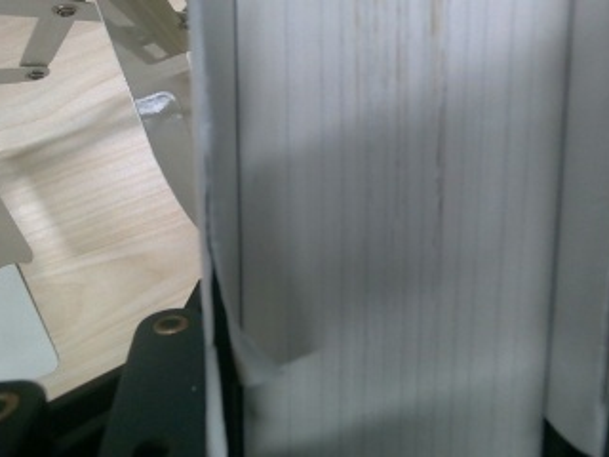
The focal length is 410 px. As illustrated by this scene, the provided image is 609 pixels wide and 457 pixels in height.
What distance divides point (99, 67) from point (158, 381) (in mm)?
255

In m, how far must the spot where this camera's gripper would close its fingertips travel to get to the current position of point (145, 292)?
0.202

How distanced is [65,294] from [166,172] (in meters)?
0.106

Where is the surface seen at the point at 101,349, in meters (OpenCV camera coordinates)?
(-0.137, 0.082, 0.278)

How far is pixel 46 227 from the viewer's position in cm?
26.6

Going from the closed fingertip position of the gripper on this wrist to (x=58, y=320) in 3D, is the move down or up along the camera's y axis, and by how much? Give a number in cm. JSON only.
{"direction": "down", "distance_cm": 5.4}

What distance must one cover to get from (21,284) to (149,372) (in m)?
0.261

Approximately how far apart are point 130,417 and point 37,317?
0.268 meters

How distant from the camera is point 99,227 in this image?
26.8 cm

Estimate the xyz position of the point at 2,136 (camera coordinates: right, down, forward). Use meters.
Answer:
(-0.190, -0.058, 0.258)

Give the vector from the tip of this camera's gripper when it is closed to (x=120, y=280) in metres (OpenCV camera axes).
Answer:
(-0.131, 0.027, 0.160)

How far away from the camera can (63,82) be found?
257 mm

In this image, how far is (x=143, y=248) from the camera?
0.892 ft

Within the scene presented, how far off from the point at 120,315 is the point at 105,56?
16.7 centimetres

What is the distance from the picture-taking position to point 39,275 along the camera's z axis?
26.9 cm

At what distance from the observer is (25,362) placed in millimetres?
274

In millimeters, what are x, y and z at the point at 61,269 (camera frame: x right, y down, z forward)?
(-159, 27, 270)

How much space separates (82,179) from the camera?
264mm

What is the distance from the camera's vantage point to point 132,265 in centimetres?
27.3

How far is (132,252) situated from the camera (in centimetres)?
27.2

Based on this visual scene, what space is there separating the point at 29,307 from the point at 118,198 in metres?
0.094
